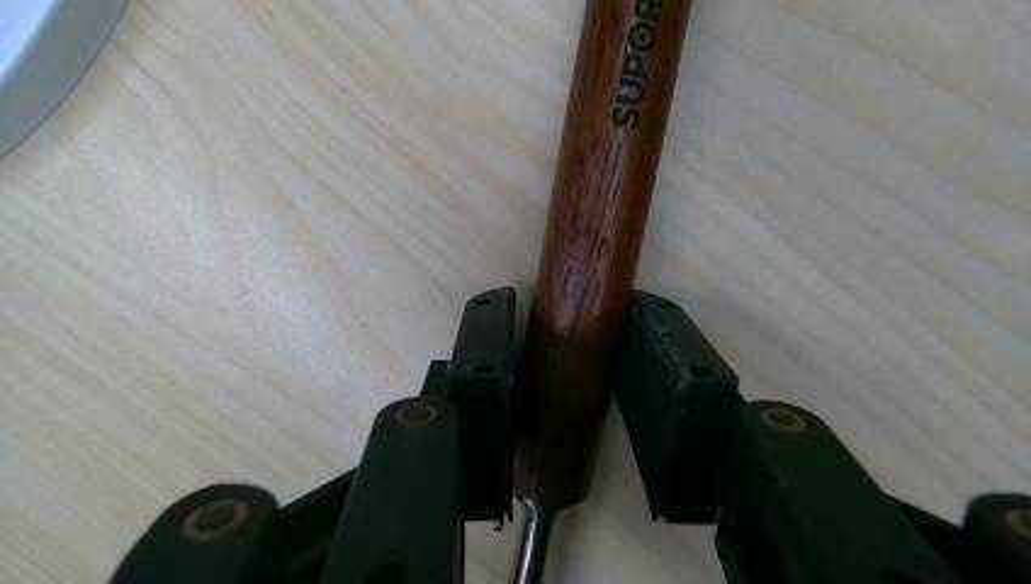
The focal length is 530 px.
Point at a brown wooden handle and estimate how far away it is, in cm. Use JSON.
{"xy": [628, 57], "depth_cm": 7.4}
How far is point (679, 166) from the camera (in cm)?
10.7
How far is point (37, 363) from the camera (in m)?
0.116
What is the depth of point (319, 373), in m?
0.115
